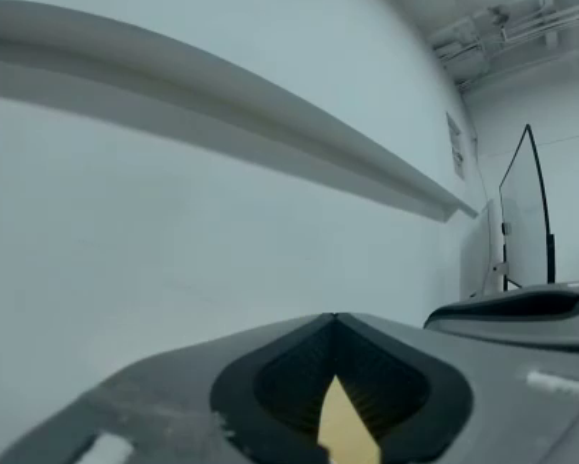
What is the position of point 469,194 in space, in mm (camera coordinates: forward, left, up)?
(1362, -1458, 265)

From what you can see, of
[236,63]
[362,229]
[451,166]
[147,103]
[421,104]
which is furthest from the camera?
[451,166]

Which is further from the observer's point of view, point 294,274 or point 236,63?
point 294,274

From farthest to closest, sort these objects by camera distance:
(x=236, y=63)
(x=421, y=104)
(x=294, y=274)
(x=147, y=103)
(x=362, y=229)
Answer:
(x=421, y=104) → (x=362, y=229) → (x=294, y=274) → (x=147, y=103) → (x=236, y=63)

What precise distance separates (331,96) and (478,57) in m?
2.294

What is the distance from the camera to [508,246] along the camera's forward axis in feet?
4.051

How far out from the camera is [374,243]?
865mm

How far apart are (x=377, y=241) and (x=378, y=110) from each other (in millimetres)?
544

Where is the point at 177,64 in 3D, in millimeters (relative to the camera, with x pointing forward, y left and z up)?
(404, 284, 381)

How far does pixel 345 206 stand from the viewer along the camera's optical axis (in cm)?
78.4

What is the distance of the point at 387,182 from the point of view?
3.092ft

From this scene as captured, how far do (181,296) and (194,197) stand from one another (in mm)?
234

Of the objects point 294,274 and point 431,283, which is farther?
point 431,283

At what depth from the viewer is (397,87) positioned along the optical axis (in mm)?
794

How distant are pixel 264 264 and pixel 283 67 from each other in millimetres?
532

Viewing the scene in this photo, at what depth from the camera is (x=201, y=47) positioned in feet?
1.160

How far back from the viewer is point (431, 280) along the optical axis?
3.833 feet

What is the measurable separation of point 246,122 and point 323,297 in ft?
1.976

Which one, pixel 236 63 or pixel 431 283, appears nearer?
pixel 236 63

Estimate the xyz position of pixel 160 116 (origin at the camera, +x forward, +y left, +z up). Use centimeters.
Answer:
(46.1, 33.2, 27.3)

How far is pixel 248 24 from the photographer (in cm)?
40.3

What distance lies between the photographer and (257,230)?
600 mm

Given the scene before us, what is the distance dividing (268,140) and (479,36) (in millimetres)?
2375
